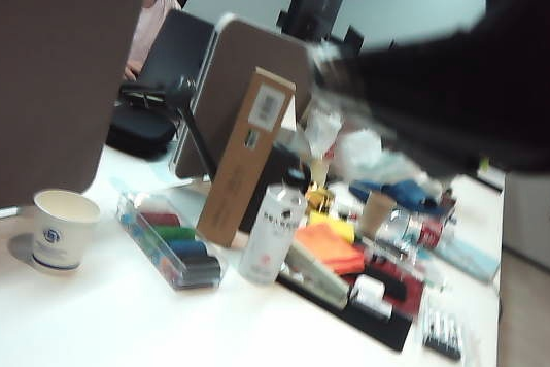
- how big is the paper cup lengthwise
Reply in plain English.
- From one end to the other, the paper cup is roughly 9.8 cm.
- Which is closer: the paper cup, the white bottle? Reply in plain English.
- Of the paper cup and the white bottle, the lower depth value goes to the paper cup.
